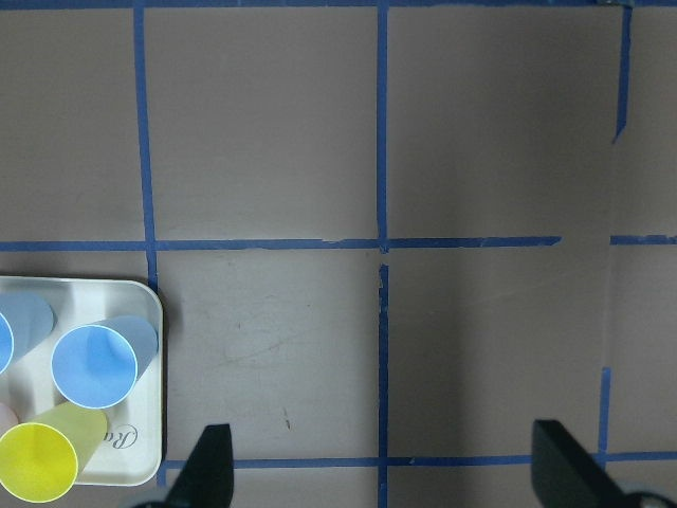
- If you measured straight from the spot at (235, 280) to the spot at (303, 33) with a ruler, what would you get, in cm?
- 25.7 cm
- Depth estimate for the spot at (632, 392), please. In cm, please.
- 52.9 cm
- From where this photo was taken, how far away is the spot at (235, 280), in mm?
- 509 mm
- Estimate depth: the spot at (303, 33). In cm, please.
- 48.2 cm
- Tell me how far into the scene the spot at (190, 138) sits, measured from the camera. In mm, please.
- 492 mm
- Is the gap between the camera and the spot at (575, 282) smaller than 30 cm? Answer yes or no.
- no
